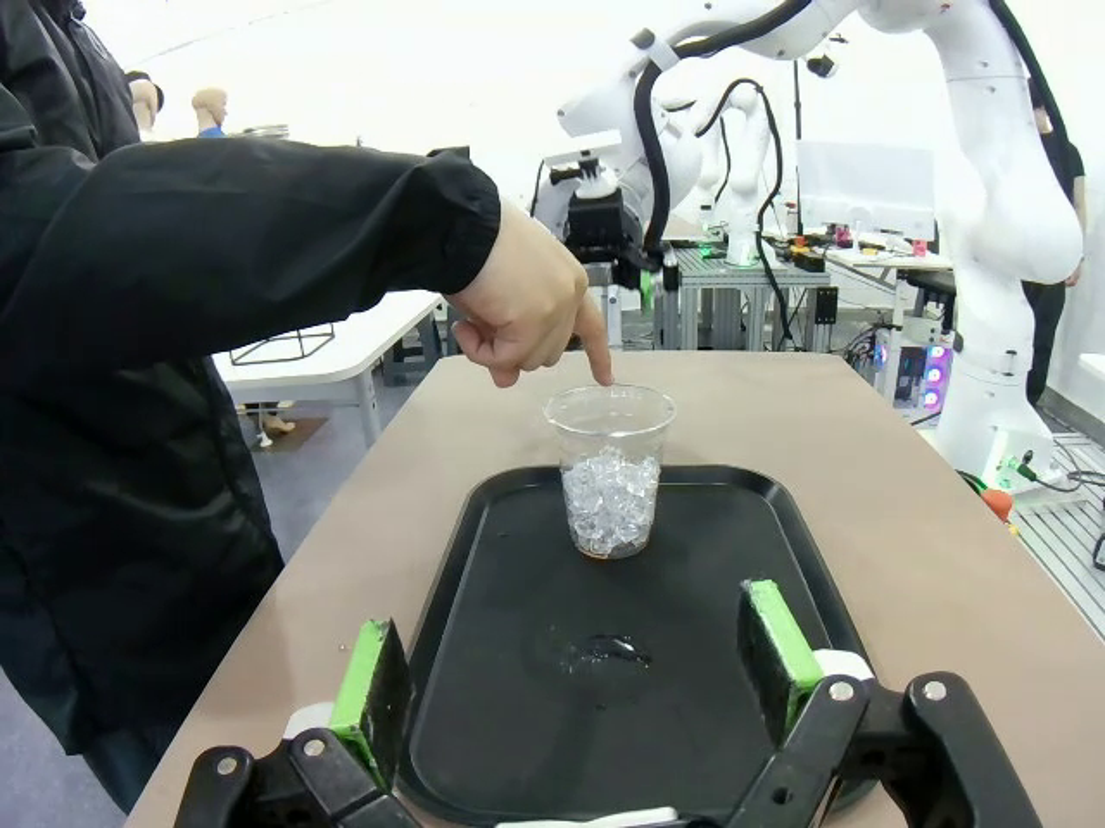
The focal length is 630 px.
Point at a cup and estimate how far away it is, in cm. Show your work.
Pixel: (599, 508)
Edge pixels: (609, 387), (609, 558)
Size in the image = 558 - 387 = 171 px
Actual size ≈ 12.3 cm
Depth = focal length * actual size / size in the image = 630 * 12.3 / 171 = 45.3 cm
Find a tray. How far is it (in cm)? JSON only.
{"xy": [584, 689], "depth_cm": 33.0}
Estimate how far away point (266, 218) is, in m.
0.237
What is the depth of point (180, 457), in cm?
40.3
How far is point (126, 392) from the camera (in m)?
0.353
